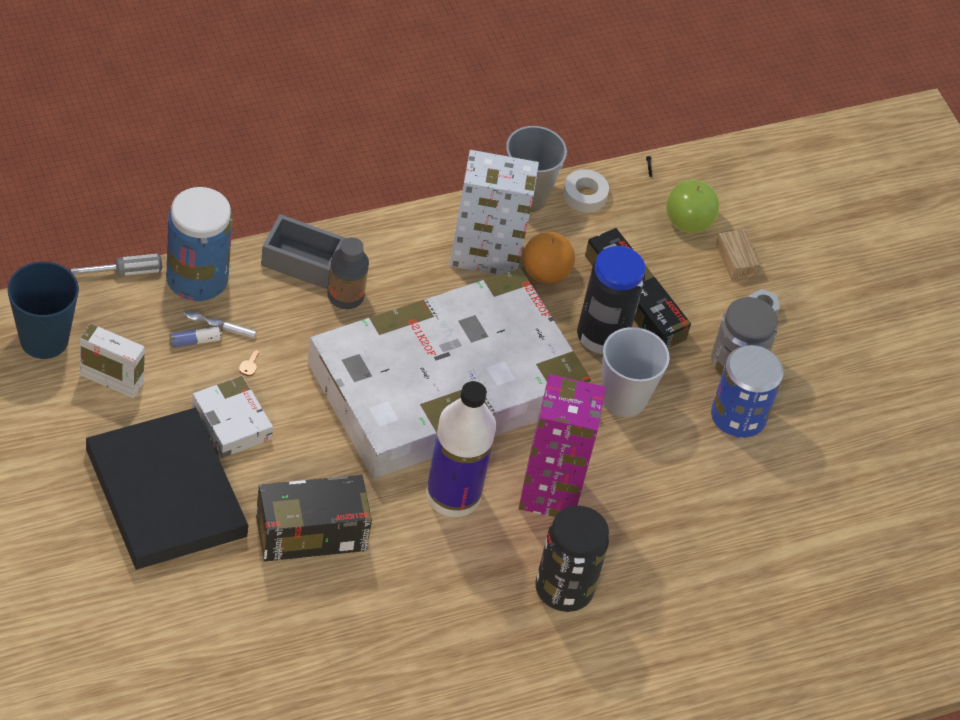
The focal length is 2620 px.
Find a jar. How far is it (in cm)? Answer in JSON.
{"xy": [744, 328], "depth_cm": 336.1}
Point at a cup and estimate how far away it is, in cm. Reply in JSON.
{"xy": [632, 369], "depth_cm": 339.2}
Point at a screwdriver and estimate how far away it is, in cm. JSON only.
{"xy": [127, 266], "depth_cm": 339.8}
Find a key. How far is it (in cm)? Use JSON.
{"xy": [249, 365], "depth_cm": 335.0}
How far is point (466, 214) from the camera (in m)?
3.402
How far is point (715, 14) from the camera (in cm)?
485.5
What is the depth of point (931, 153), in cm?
371.9
